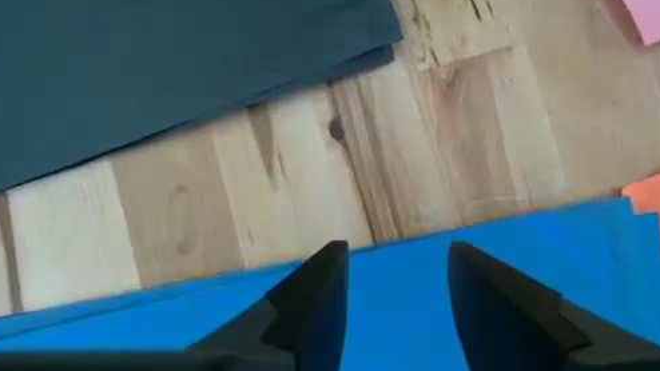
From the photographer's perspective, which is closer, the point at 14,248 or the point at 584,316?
the point at 584,316

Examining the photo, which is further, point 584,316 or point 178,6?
point 178,6

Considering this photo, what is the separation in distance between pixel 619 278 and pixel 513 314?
113mm

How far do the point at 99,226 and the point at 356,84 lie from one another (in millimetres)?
119

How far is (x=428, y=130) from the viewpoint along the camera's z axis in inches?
6.63

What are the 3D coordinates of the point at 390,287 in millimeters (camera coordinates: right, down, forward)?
(23, 39, 164)

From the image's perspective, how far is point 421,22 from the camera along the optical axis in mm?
171

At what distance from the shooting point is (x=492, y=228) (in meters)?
0.16

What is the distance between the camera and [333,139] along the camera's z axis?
0.568ft

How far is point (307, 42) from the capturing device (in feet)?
0.57

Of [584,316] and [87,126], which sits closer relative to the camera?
[584,316]

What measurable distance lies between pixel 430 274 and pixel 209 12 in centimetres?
13.6

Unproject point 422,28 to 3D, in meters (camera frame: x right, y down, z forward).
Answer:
(0.037, -0.062, 0.171)

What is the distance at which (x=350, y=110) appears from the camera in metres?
0.17

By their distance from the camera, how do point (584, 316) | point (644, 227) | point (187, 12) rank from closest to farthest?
point (584, 316)
point (644, 227)
point (187, 12)

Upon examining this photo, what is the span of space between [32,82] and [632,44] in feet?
0.80

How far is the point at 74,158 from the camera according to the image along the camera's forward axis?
0.608 ft

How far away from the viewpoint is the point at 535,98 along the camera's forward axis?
0.16 metres

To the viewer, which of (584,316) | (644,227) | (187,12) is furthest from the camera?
(187,12)

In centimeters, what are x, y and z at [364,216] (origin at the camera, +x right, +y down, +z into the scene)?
(1.4, 1.2, 17.0)

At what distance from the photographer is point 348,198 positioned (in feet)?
0.56

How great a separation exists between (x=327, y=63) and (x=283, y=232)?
0.07 metres

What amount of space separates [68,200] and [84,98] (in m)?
0.04
